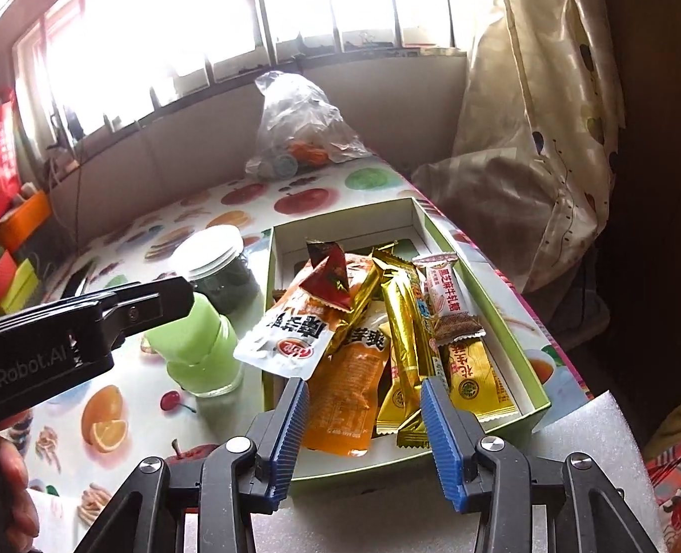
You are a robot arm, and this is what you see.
What depth would a depth sensor at the camera report for the snacks at column 363, row 345 in metres?
Answer: 0.203 metres or so.
When you look at this picture and think about how far things are from the camera, which would you say is nearer, the box at column 528, row 365 or the point at column 288, row 400?
Answer: The point at column 288, row 400, by the look of it.
How far does the box at column 528, row 365 sit from the point at column 554, row 441 in metres?
Answer: Around 0.048 metres, point to point.
How far is the point at column 342, row 174 to the snacks at column 363, row 345 in metres?
Answer: Estimated: 0.360 metres.
Give the depth of the point at column 554, row 441 relative to the camera. I need it in metres.
Answer: I'd say 0.120 metres.
Please give distance of the point at column 390, row 109 from the point at column 332, row 465. I need it in metres.
Answer: I get 0.686 metres.
What is the true 3D distance from the point at column 375, row 232 to the point at column 288, row 400 in metres?
Answer: Around 0.244 metres.
